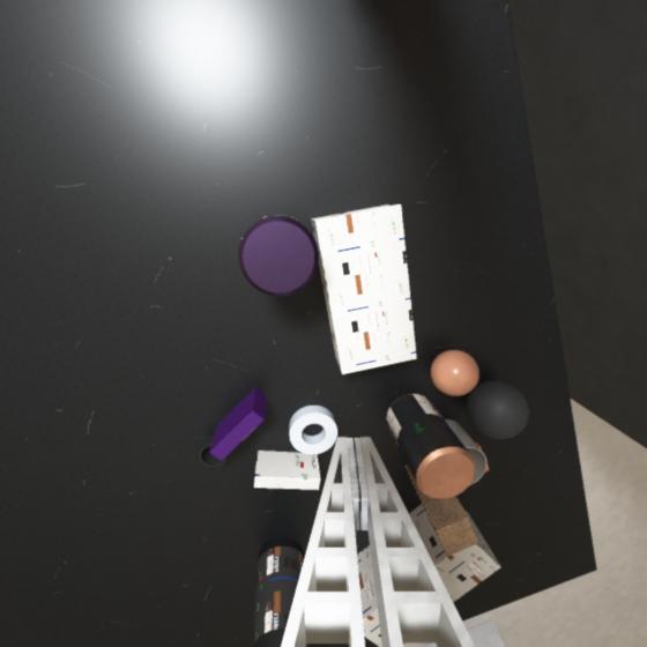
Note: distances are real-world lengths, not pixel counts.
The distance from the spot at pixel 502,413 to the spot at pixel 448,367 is 0.083 m.
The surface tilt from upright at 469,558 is 90 degrees.
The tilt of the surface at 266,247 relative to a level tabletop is 0 degrees.
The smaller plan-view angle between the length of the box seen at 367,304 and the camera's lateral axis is 80 degrees.
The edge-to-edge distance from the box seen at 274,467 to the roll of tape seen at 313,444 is 0.012 m.
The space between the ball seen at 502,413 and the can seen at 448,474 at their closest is 0.034 m.
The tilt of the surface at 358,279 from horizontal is 0 degrees.
